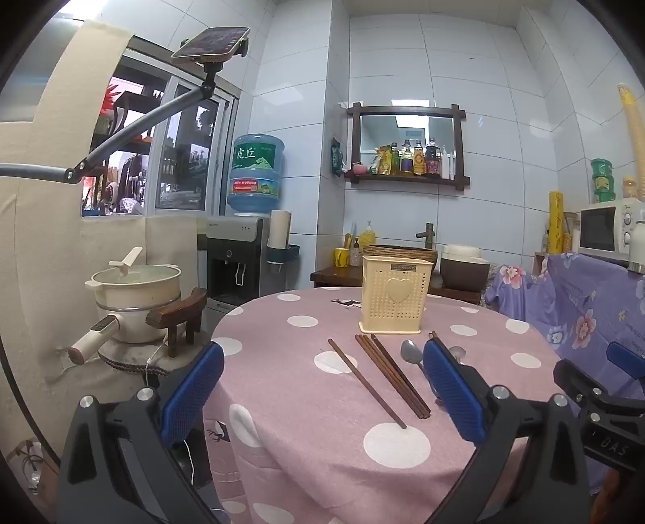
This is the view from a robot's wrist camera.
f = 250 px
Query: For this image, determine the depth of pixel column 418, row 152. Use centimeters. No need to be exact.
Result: Close to 127 cm.
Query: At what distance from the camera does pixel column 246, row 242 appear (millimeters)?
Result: It's 1039 mm away.
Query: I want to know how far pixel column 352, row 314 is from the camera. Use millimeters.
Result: I'd say 623 mm.
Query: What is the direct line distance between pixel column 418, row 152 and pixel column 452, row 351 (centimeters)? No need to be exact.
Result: Best guess: 125 cm.
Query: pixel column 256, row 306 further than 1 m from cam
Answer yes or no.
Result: no
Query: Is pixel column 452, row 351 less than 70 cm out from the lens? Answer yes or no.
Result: yes
